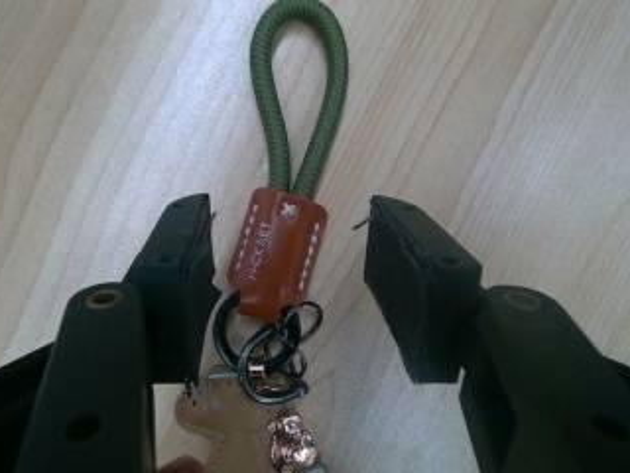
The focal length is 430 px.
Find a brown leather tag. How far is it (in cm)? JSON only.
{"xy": [282, 231], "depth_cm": 13.2}
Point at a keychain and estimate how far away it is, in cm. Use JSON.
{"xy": [237, 410], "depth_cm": 13.7}
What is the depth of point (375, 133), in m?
0.144
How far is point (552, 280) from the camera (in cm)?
14.6
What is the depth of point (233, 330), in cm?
14.3
